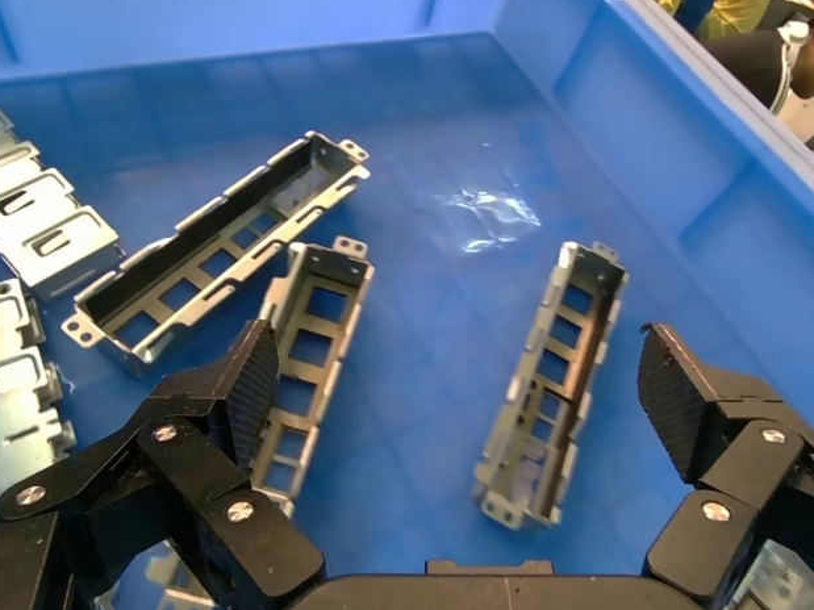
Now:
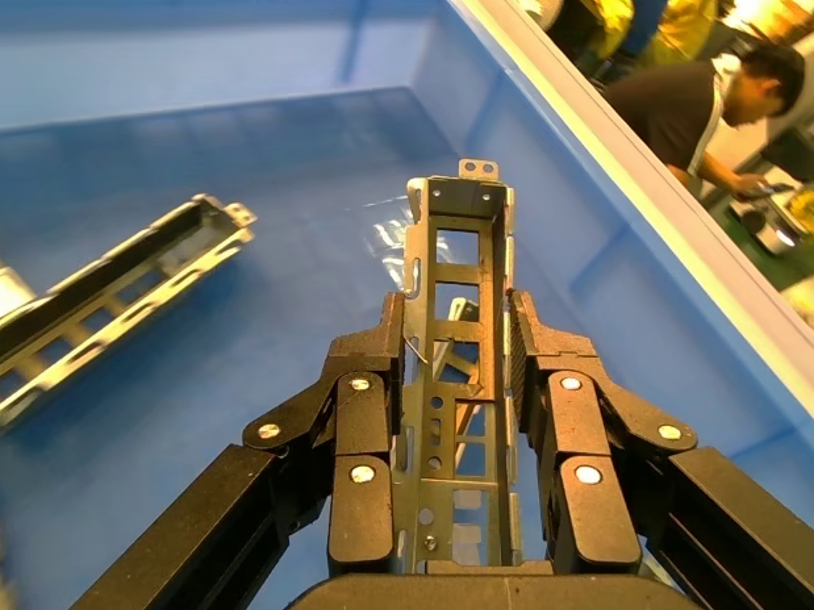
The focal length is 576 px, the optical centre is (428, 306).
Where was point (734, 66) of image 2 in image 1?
[802, 33]
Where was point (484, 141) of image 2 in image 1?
[578, 83]
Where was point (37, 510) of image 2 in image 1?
hidden
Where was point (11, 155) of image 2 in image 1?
[91, 97]
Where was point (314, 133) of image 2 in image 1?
[397, 77]
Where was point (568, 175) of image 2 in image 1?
[684, 109]
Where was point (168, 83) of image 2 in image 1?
[249, 22]
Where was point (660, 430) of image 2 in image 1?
on the gripper
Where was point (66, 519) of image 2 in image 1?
hidden
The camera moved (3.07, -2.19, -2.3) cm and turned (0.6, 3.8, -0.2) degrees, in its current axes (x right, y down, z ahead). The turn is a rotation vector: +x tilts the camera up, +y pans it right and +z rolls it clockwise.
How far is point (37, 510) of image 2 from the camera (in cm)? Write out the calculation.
Same point in image 1: hidden, so can't triangulate
Depth by eye ~ 20.7 cm
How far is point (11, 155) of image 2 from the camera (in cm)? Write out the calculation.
Same point in image 1: (91, 97)
Lens distortion: small
Without the rotation = (91, 97) rotated by (-0.6, -3.8, 0.2) degrees = (40, 94)
Shift in y = 94 - 155 = -61 px
Pixels from centre = 94 - 306 = -212 px
Depth = (focal length * move down - pixels from centre * move ahead) / shift = (576 * (-2.19) - (-212) * (-2.3)) / (-61) = (-1261.44 - 487.6) / (-61) = -1749.04 / (-61) = 28.7 cm
